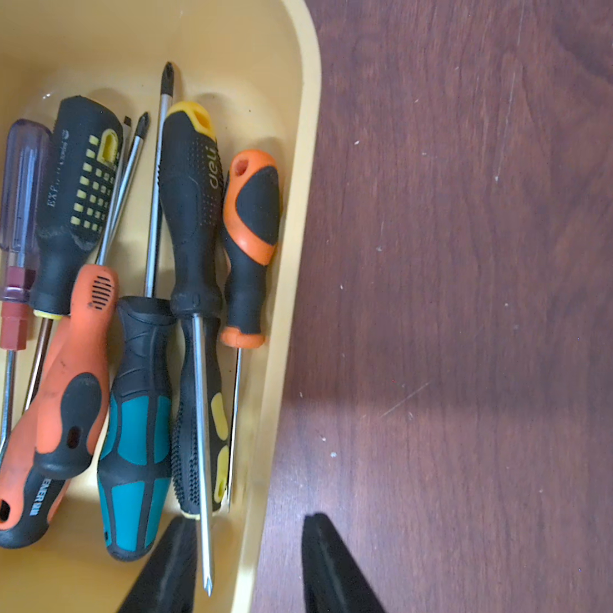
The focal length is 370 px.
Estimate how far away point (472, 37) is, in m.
0.17
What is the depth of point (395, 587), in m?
0.17
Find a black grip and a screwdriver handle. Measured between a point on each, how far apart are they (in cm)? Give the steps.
Black grip: pixel (86, 135), depth ≈ 16.1 cm
Screwdriver handle: pixel (134, 455), depth ≈ 15.4 cm
Difference across the image ≈ 12.8 cm
Depth difference = 16.1 − 15.4 = 0.7 cm
Distance = √(difference across the image² + depth difference²) = √(12.8² + 0.7²) = 12.8 cm
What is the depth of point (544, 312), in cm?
16.6
